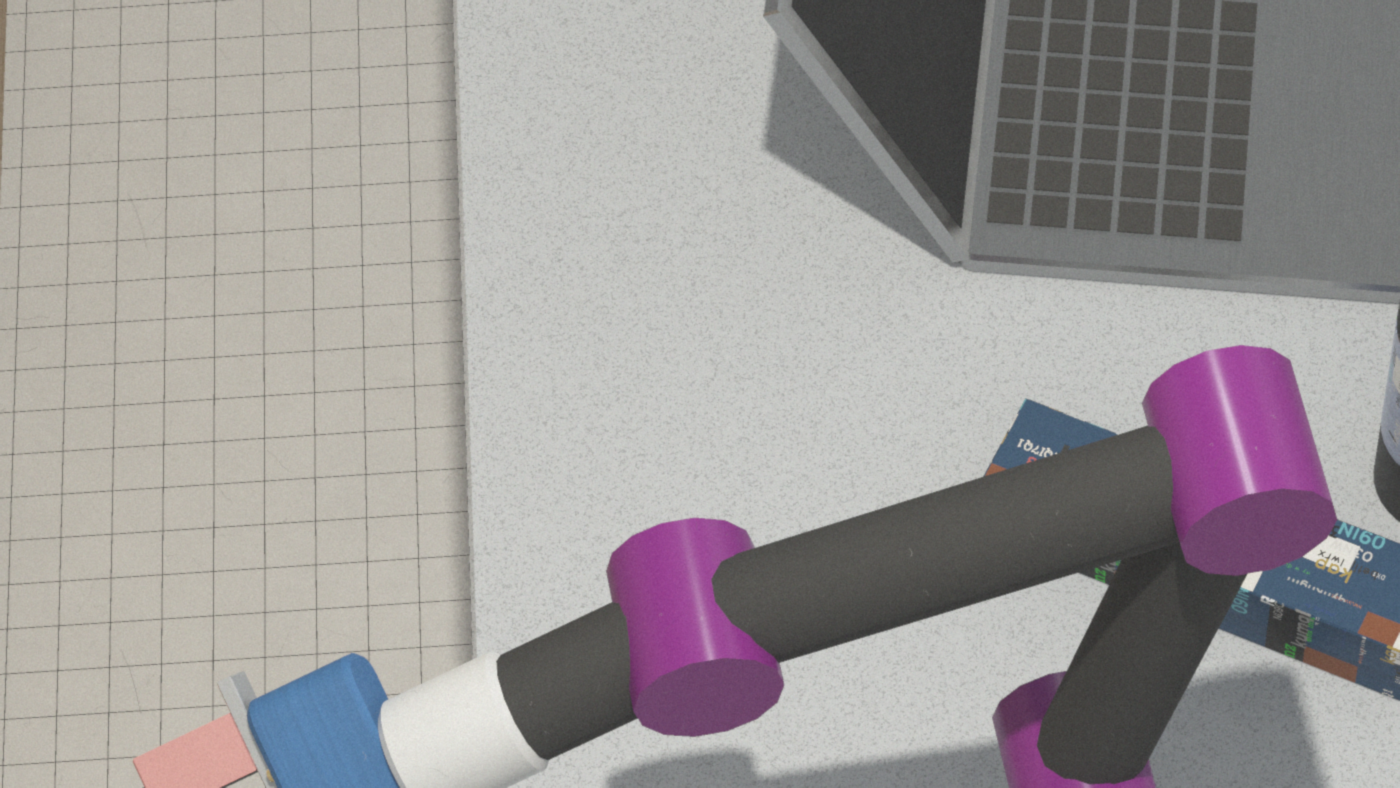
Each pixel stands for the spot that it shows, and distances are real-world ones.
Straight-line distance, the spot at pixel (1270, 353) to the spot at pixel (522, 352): 0.5 m.
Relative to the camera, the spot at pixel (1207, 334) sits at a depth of 2.1 m.
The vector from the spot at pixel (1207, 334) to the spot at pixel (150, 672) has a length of 0.9 m.
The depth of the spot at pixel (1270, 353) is 1.6 m.
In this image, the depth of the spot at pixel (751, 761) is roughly 2.0 m.
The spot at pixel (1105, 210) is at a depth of 2.1 m.
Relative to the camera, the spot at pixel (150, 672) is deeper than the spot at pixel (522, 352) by 0.7 m.
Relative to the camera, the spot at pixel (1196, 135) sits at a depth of 2.1 m.
